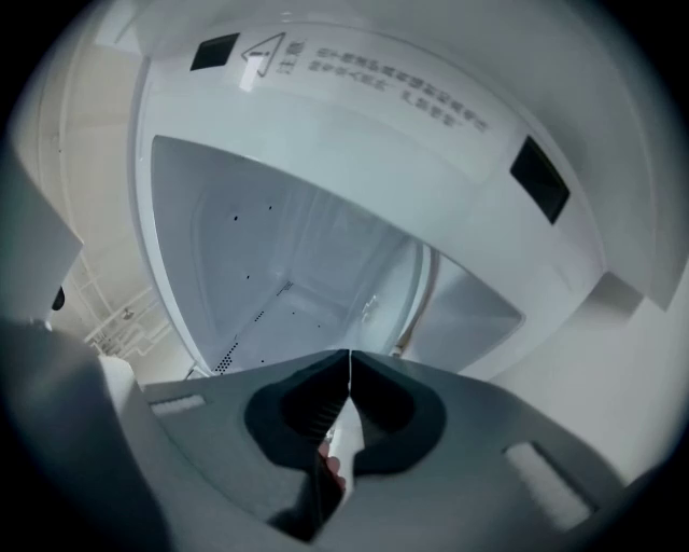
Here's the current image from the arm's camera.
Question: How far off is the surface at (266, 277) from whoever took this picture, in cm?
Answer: Maybe 29.0 centimetres.

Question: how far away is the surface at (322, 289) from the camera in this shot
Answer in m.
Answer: Somewhere near 0.393 metres.

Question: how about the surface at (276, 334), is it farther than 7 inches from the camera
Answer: Yes.

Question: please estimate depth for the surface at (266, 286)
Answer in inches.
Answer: About 11.9 inches from the camera.

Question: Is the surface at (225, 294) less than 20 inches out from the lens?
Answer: Yes.

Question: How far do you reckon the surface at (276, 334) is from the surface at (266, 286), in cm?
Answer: Straight line: 9.7 centimetres.

